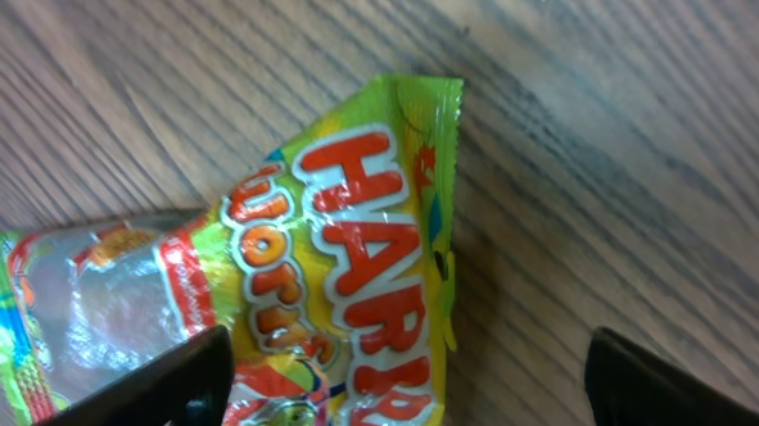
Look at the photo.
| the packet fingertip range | 29 mm |
